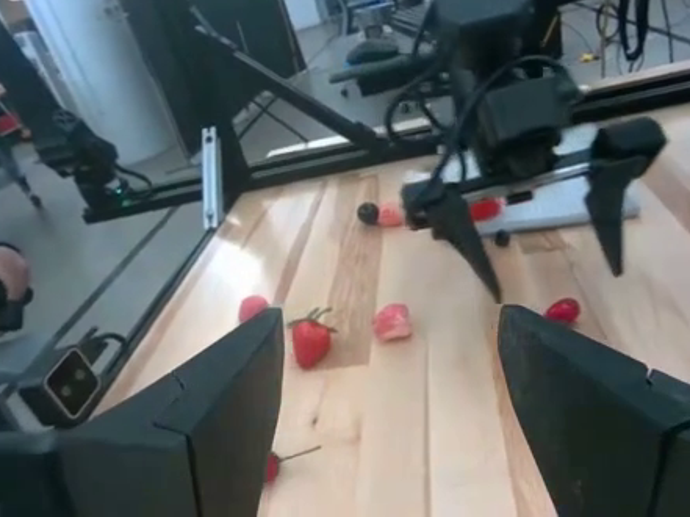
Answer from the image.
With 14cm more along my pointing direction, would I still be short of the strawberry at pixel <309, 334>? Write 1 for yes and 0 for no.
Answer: 1
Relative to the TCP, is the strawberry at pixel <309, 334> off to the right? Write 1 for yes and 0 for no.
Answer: 0
